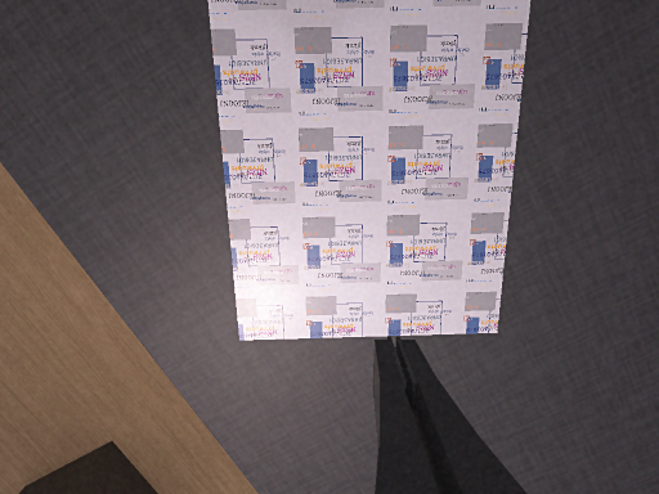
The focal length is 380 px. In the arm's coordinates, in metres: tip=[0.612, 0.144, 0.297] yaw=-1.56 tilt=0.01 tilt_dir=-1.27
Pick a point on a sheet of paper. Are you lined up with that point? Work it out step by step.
Sheet of paper: pixel (368, 161)
Going straight down, the gripper lands at: (344, 212)
Error right in the image ≈ 0.016 m
Error up in the image ≈ 0.038 m
Image right, in the arm's axes = (cos(yaw), sin(yaw)) = (cos(-1.56), sin(-1.56)) = (0.011, -1.000)
Image up, in the arm's axes = (-sin(yaw), cos(yaw)) = (1.000, 0.011)
Move = error right × image right + error up × image up = 0.016 × (0.011, -1.000) + 0.038 × (1.000, 0.011) = (0.038, -0.016) m
Target = tip + move = (0.612, 0.144) + (0.038, -0.016) = (0.650, 0.128) m
Length of the move = √(0.038² + (-0.016)²) = 0.041 m
Lined up (within 0.02 m)? 0.041 ≥ 0.02, so no
